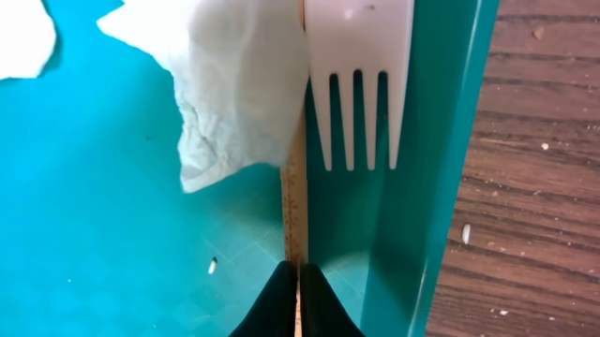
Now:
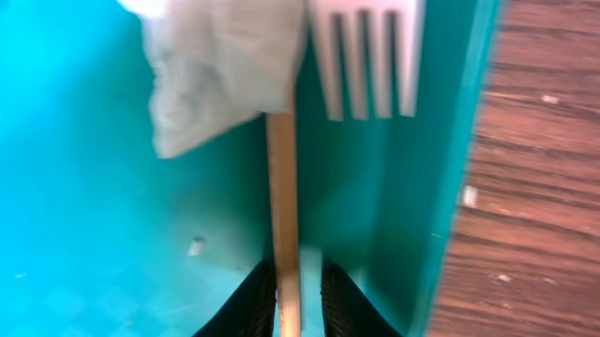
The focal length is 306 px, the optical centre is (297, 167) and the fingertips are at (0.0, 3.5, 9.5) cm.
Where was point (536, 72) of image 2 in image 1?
[533, 121]
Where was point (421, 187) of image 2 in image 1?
[415, 228]
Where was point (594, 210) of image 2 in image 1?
[597, 253]
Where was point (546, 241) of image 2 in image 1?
[548, 281]
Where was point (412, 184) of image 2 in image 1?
[407, 225]
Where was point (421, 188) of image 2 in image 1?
[415, 229]
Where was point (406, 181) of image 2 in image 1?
[401, 221]
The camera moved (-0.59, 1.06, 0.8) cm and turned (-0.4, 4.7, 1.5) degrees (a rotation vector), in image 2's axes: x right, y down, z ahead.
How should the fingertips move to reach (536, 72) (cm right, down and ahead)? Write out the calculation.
In image 1: (533, 121)
Lens distortion: small
Without the rotation = (533, 121) rotated by (0.4, -4.7, -1.5) degrees = (494, 116)
Parallax in y = 116 - 72 = 44 px
Pixels from centre = 116 - 167 = -51 px
Depth = (focal length * move down - pixels from centre * move ahead) / parallax = (306 * 1.06 - (-51) * 0.8) / 44 = (324.36 - (-40.8)) / 44 = 365.16 / 44 = 8.3 cm
Right of the camera = (x - centre x) * depth / focal length = (536 - 297) * 8.3 / 306 = 6.5 cm
Down from the camera = (y - centre y) * depth / focal length = (72 - 167) * 8.3 / 306 = -2.6 cm
Offset = (right, down, depth) - fingertips = (6.5, -2.6, 8.3) - (0.0, 3.5, 9.5) = (6.5, -6.1, -1.2) cm
Between the fingers? no
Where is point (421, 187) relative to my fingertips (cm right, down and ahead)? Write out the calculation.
In image 1: (415, 228)
Lens distortion: small
Without the rotation = (415, 228) rotated by (0.4, -4.7, -1.5) degrees = (388, 221)
Parallax in y = 221 - 187 = 34 px
Pixels from centre = 221 - 167 = 54 px
Depth = (focal length * move down - pixels from centre * move ahead) / parallax = (306 * 1.06 - 54 * 0.8) / 34 = (324.36 - 43.2) / 34 = 281.16 / 34 = 8.3 cm
Right of the camera = (x - centre x) * depth / focal length = (421 - 297) * 8.3 / 306 = 3.4 cm
Down from the camera = (y - centre y) * depth / focal length = (187 - 167) * 8.3 / 306 = 0.5 cm
Offset = (right, down, depth) - fingertips = (3.4, 0.5, 8.3) - (0.0, 3.5, 9.5) = (3.4, -3.0, -1.2) cm
Between the fingers? no
